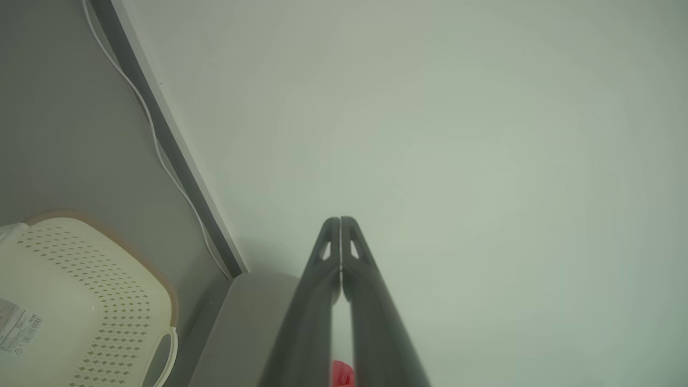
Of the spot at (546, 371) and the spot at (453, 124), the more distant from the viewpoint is the spot at (546, 371).
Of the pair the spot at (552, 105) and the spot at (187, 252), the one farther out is the spot at (187, 252).
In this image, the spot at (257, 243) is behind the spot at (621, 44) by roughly 39.0 cm.
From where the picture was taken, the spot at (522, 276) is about 82.3 cm away.
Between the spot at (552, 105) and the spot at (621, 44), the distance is 15.0 cm.
